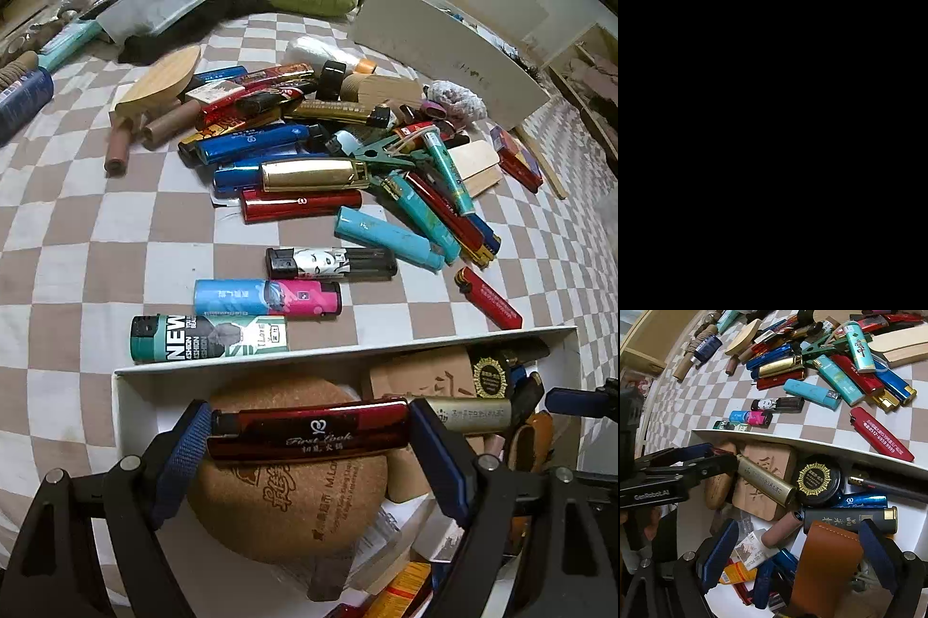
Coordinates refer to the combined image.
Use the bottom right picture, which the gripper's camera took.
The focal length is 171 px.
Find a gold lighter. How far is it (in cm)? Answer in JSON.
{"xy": [768, 483], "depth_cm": 14.8}
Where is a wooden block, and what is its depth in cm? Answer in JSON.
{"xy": [768, 460], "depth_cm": 16.3}
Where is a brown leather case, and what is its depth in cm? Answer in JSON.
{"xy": [825, 564], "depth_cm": 11.6}
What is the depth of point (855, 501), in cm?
14.3
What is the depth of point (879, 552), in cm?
7.7
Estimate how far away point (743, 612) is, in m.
0.202
